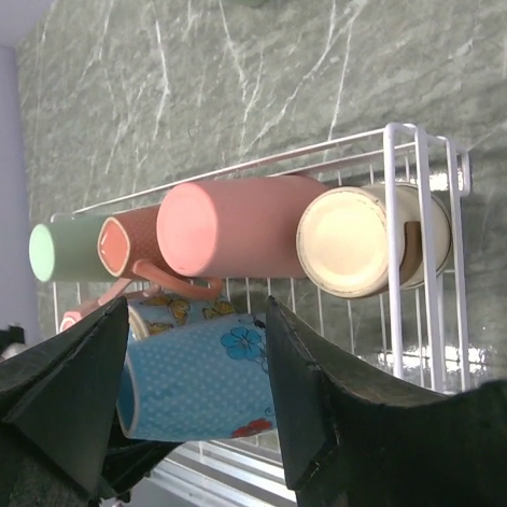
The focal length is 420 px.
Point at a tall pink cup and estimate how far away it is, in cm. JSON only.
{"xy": [228, 228], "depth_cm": 25.8}
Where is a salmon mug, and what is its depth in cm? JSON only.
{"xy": [130, 255], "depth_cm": 37.0}
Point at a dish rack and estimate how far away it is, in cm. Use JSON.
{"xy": [410, 333], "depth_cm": 34.4}
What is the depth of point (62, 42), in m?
0.731
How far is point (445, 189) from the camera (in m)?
0.318
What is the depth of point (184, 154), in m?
0.527
